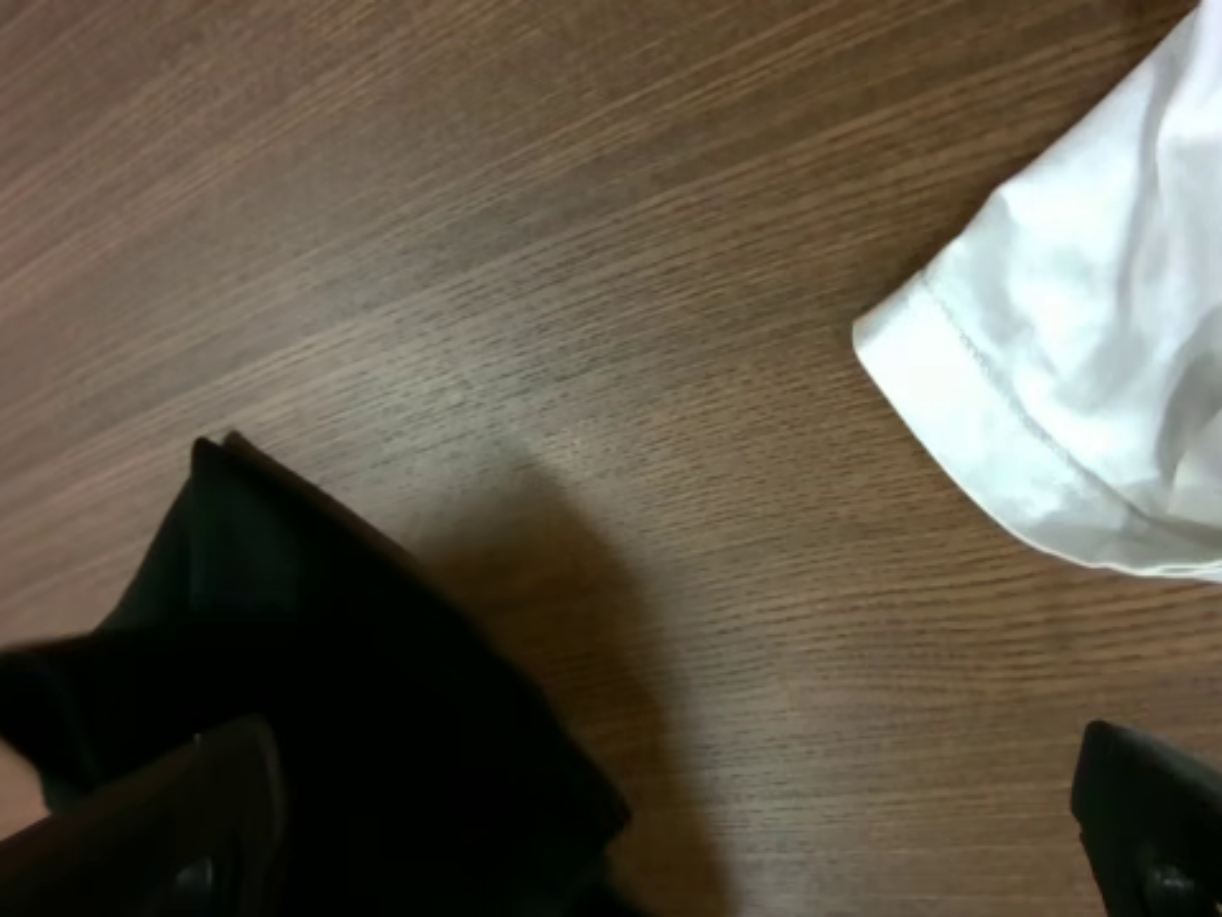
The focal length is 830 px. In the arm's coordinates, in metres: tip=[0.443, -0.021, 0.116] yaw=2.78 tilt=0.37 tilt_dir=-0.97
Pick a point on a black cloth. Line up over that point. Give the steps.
Black cloth: at (273, 610)
Where the gripper would land: (850, 491)
Gap right in the image: about -0.176 m
Gap up in the image: about -0.049 m
Image right, in the arm's axes = (cos(yaw), sin(yaw)) = (cos(2.78), sin(2.78)) = (-0.935, 0.354)
Image up, in the arm's axes = (-sin(yaw), cos(yaw)) = (-0.354, -0.935)
Move = gap right * image right + gap up * image up = -0.176 * (-0.935, 0.354) + (-0.049) * (-0.354, -0.935) = (0.182, -0.016) m
New position = tip + move = (0.443, -0.021) + (0.182, -0.016) = (0.625, -0.037) m
Length of the move = sqrt(0.182^2 + (-0.016)^2) = 0.183 m
Lined up to begin with (within 0.02 m)? 0.183 >= 0.02, so no
